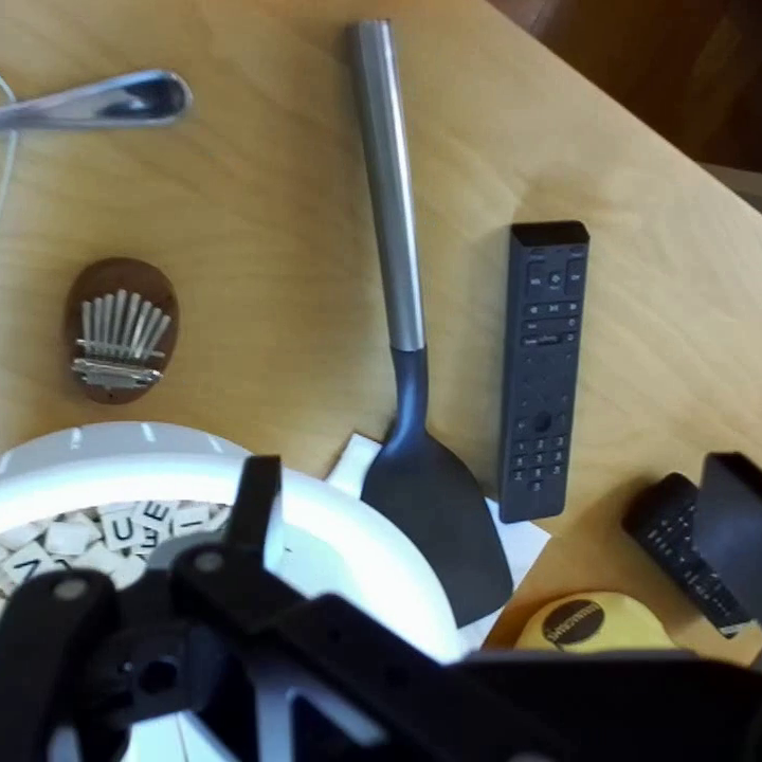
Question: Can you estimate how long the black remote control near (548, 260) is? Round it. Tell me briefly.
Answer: close to 18 cm

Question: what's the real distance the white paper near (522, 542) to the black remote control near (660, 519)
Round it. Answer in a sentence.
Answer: I get 9 cm.

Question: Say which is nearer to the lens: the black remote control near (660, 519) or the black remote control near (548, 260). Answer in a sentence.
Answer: The closer one is the black remote control near (548, 260).

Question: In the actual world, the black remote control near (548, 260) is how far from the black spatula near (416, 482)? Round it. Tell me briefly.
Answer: About 15 cm apart.

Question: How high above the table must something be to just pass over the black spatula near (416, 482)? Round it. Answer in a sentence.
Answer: Its top is 2 cm up.

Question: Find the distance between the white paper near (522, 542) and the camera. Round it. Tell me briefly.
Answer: Maybe 53 cm.

